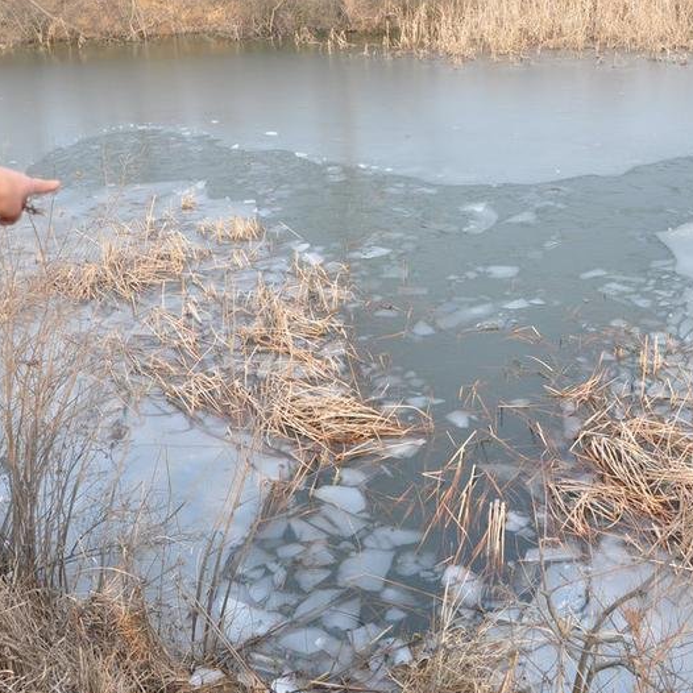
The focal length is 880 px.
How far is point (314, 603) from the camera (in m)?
2.971
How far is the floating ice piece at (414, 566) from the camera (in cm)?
311.9
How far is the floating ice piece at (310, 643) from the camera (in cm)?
280.3
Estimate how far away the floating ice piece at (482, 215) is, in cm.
608.2
